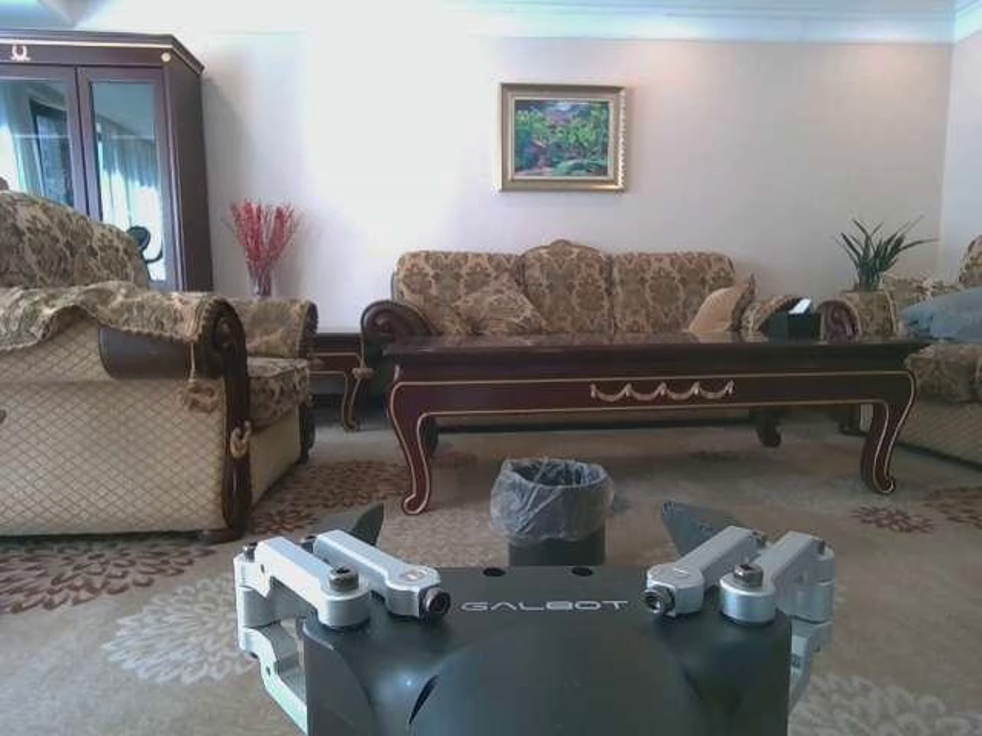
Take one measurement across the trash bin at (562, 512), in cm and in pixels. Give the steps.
Real span ≈ 24.4 cm
Edges: (491, 512), (606, 512)
Span in pixels = 606 - 491 = 115 px
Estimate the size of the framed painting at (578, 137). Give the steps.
Real span ≈ 77.5 cm
Edges: (501, 136), (624, 138)
Span in pixels = sqrt((624 - 501)^2 + (138 - 136)^2) = 123 px
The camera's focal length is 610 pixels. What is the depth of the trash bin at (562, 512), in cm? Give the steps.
Depth = focal length * real span / span in pixels = 610 * 24.4 / 115 = 129.4 cm
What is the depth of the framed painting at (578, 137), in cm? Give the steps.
Depth = focal length * real span / span in pixels = 610 * 77.5 / 123 = 384.3 cm
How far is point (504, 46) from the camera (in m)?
3.705
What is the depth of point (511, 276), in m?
3.551
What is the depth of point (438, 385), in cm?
181.1
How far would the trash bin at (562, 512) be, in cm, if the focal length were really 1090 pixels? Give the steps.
Depth = focal length * real span / span in pixels = 1090 * 24.4 / 115 = 231.3 cm
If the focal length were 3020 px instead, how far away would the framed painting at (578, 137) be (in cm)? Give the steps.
Depth = focal length * real span / span in pixels = 3020 * 77.5 / 123 = 1902.8 cm
